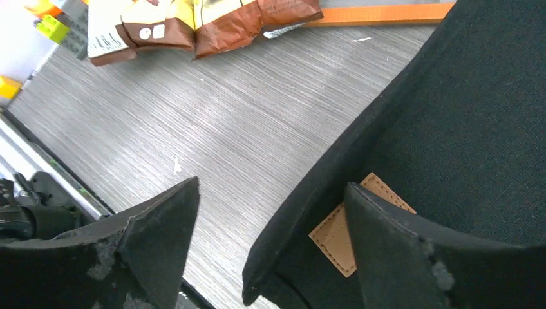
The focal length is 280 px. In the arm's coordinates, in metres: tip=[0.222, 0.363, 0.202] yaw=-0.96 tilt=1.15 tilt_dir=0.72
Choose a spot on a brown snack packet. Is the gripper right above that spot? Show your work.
Brown snack packet: at (232, 20)
Spot straight below the gripper: (309, 209)
Gap right in the picture: about -0.076 m
Gap up in the picture: about 0.214 m
Picture right, in the arm's axes = (cos(yaw), sin(yaw)) = (cos(-0.96), sin(-0.96)) = (0.574, -0.819)
Picture up, in the arm's axes = (-sin(yaw), cos(yaw)) = (0.819, 0.574)
Move = gap right * picture right + gap up * picture up = -0.076 * (0.574, -0.819) + 0.214 * (0.819, 0.574) = (0.132, 0.185) m
New position = tip + move = (0.222, 0.363) + (0.132, 0.185) = (0.354, 0.548) m
Distance to move = sqrt(0.132^2 + 0.185^2) = 0.227 m
Lined up (within 0.02 m)? 0.227 >= 0.02, so no
